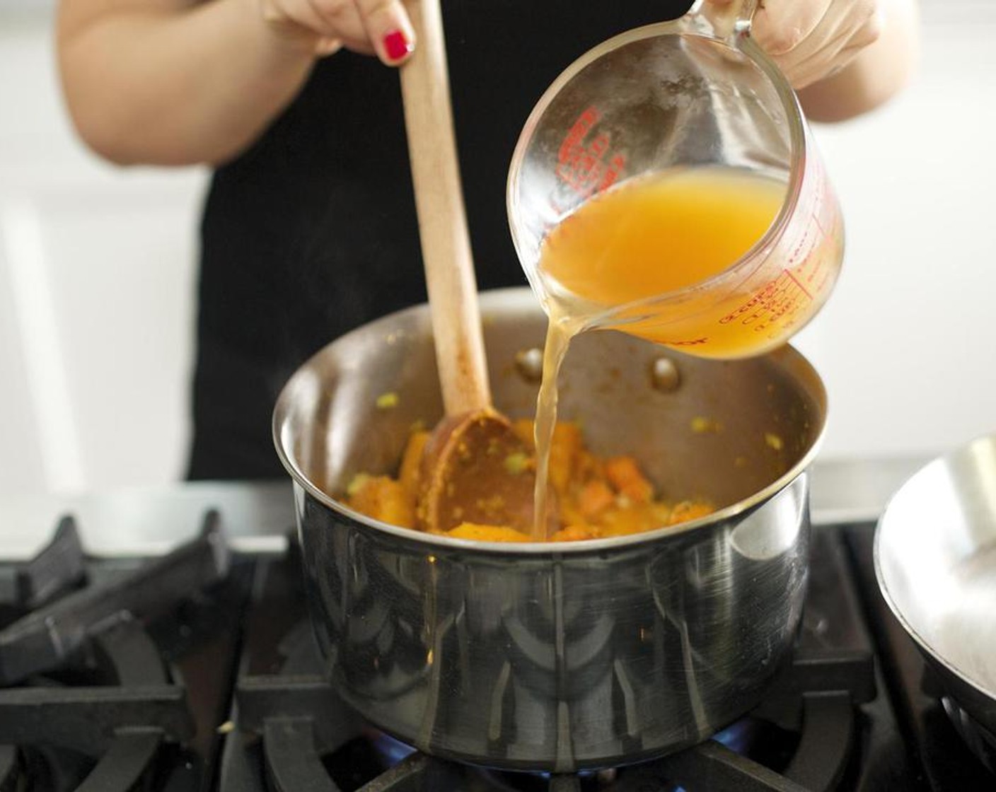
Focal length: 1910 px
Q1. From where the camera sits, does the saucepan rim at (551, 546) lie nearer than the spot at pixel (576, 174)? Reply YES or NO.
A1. YES

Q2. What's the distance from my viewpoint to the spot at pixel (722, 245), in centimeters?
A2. About 81.9 centimeters.

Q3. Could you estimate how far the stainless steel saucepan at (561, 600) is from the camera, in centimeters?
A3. Estimated at 70.3 centimeters.

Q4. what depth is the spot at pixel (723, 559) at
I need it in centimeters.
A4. That's 71.8 centimeters.

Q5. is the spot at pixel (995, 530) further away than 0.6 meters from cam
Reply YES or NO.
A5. YES

